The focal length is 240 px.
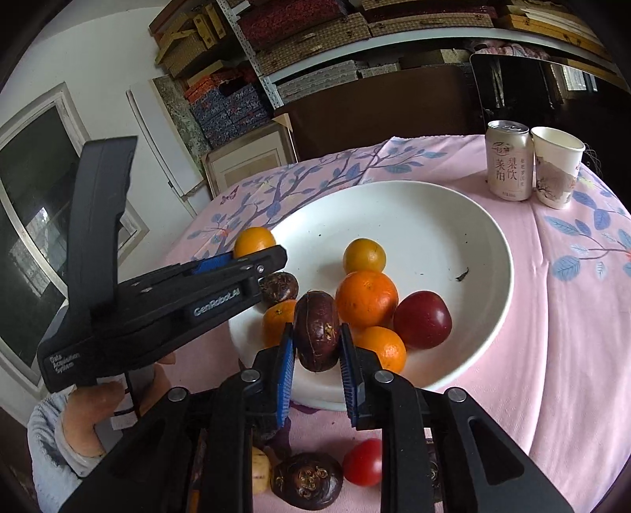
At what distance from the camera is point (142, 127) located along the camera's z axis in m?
0.941

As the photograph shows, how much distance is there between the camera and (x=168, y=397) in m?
0.060

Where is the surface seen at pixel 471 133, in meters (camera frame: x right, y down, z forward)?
(0.627, -0.552, 0.723)

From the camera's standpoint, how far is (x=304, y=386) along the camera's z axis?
0.148 metres

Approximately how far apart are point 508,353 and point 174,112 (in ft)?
5.722

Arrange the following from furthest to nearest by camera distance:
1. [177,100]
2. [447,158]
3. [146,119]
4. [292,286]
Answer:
[177,100]
[146,119]
[447,158]
[292,286]

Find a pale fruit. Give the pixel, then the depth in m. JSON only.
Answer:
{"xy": [260, 472], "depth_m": 0.110}

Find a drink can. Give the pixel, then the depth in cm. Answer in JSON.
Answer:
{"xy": [507, 160], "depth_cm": 18.6}

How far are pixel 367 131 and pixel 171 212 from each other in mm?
1149

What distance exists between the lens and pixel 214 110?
1148 mm

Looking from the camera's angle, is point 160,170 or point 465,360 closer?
point 465,360

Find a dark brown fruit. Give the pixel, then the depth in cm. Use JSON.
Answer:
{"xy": [316, 330], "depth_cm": 10.6}

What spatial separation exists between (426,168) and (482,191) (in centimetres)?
10.8

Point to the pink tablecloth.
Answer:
[572, 316]

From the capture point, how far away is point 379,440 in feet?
0.378

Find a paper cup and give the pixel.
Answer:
(557, 172)

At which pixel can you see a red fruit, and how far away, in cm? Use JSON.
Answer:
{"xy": [363, 462], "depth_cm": 10.1}

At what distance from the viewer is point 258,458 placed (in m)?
0.118

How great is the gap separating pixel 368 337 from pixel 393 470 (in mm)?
99

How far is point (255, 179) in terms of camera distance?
1.866 ft

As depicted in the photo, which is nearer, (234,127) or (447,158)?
(447,158)

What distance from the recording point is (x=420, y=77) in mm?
669

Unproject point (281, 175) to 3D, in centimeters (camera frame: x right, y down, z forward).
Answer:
(-8.0, -21.1, 51.3)
